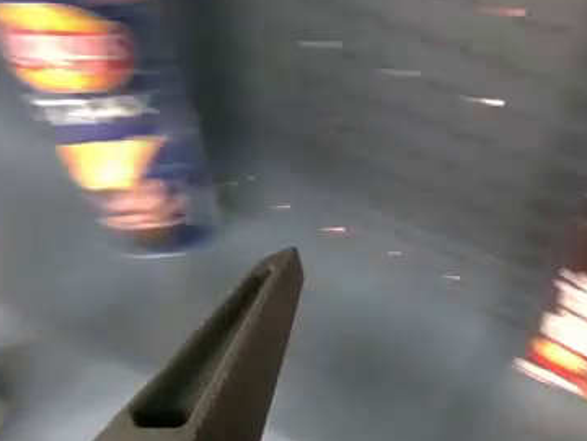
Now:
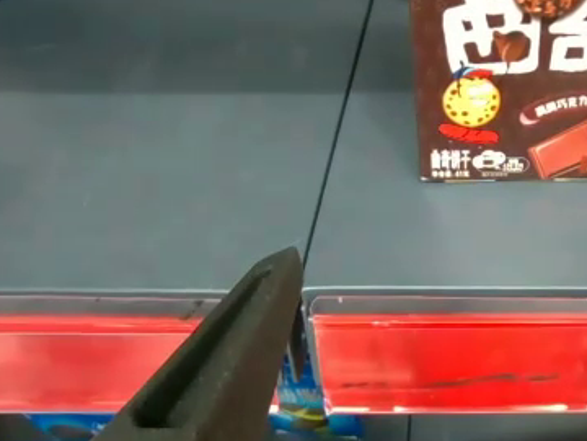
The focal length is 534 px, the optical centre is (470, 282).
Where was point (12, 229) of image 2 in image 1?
out of view
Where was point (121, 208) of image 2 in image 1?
out of view
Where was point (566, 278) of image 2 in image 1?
out of view
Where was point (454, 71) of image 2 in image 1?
out of view
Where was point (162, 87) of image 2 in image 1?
[293, 436]
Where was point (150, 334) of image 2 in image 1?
out of view
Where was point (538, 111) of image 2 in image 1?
out of view
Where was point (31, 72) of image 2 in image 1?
hidden
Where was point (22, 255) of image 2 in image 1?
out of view
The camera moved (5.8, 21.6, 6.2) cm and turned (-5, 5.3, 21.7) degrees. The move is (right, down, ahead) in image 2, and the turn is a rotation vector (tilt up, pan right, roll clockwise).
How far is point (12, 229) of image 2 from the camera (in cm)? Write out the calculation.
In image 1: out of view, so can't triangulate
Estimated depth: about 21.7 cm
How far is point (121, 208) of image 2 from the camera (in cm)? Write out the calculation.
In image 1: out of view, so can't triangulate
Estimated depth: about 22.6 cm
